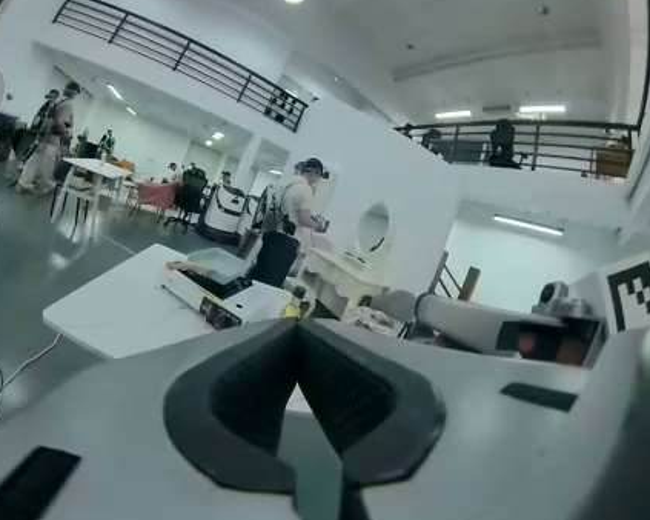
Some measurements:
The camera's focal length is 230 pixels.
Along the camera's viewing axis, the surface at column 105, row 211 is 2.50 m out.
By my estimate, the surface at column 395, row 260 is 2.38 m from the camera.
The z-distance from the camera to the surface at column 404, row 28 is 3.18 m.
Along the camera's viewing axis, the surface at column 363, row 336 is 0.10 m out.
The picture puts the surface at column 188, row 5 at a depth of 2.18 m.
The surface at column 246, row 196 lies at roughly 3.96 m from the camera.
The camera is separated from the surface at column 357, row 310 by 2.05 m.
